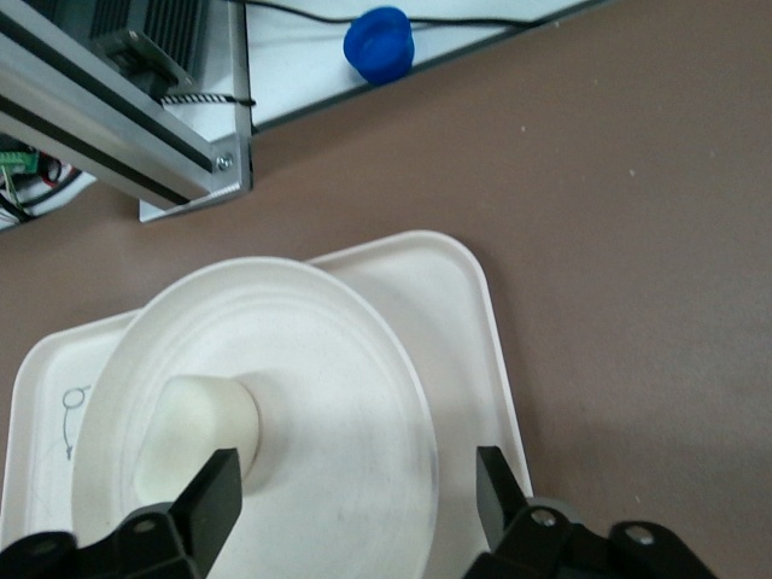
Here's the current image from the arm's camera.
Query: Figure out the distance from the fingertips to the blue cap @ (379, 48).
Result: 235 mm
Query: How far forward is the tray @ (422, 280), measured from the fingertips along where the gripper points?
Result: 74 mm
Query: I need to point straight at the tray @ (422, 280). How much left/right, how much up/down?
Result: Right by 28 mm; up by 57 mm
Query: Should the hand be moved left or right to match up with the plate @ (341, 479)?
Result: Left
Query: what depth is the plate @ (341, 479) at
Result: 219 mm
